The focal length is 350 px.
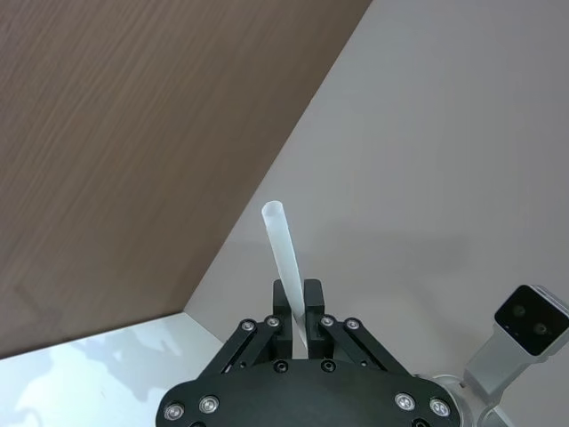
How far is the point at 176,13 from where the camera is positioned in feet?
1.14

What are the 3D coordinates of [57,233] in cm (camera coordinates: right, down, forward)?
(-24.8, 2.0, 38.0)

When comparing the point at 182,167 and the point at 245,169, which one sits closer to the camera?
the point at 182,167

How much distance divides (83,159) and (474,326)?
2.029ft

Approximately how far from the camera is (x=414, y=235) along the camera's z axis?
619mm

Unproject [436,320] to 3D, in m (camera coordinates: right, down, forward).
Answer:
(0.264, 0.183, 0.602)

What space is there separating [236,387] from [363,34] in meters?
0.69

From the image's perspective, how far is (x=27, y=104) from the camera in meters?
0.28

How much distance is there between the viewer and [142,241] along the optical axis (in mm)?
521

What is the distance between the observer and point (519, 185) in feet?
1.83

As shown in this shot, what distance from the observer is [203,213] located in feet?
2.01

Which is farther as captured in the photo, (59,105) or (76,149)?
(76,149)

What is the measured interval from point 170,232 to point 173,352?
8.70 inches

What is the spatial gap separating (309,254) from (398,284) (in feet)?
0.57

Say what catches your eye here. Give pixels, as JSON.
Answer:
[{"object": "straw", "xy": [280, 243]}]

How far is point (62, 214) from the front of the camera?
0.37m

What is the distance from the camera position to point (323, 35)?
0.60m

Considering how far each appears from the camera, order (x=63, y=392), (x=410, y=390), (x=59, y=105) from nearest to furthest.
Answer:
1. (x=410, y=390)
2. (x=59, y=105)
3. (x=63, y=392)
